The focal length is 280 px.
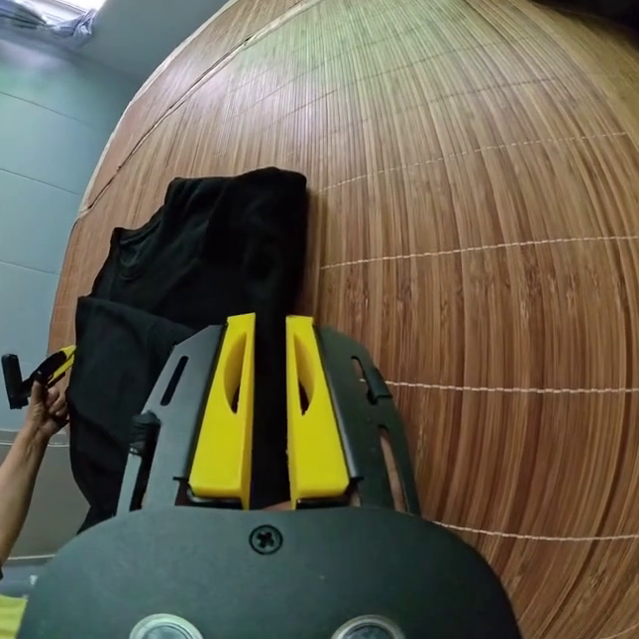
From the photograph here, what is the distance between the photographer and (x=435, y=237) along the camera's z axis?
0.15 metres

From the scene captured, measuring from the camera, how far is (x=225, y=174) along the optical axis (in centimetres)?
28.4

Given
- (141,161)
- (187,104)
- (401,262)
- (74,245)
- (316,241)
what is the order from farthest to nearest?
(74,245) → (141,161) → (187,104) → (316,241) → (401,262)

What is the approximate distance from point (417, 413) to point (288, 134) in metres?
0.27

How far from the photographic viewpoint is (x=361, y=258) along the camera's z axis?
17.6 cm

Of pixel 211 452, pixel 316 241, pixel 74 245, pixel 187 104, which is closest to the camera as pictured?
pixel 211 452

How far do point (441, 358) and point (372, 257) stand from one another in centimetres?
7.3

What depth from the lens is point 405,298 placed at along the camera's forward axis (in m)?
0.16

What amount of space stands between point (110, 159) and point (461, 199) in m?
1.33

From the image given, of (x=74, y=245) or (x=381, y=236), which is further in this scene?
(x=74, y=245)

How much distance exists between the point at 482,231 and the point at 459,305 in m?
0.04

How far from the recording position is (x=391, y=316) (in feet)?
0.52

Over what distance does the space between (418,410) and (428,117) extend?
0.20 metres

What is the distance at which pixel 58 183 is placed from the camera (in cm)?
124.4

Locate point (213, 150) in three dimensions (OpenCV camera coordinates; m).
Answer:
(-0.134, -0.232, 0.317)

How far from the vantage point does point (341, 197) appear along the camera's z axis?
0.634ft

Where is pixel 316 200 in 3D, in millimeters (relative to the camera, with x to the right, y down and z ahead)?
(0, -92, 205)

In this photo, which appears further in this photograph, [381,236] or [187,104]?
[187,104]

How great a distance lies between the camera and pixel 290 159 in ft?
0.76

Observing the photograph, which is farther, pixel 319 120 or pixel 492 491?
pixel 319 120

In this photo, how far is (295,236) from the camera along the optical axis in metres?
0.20

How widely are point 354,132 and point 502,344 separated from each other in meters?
0.19

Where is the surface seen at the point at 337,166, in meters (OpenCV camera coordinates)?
(0.017, -0.119, 0.201)
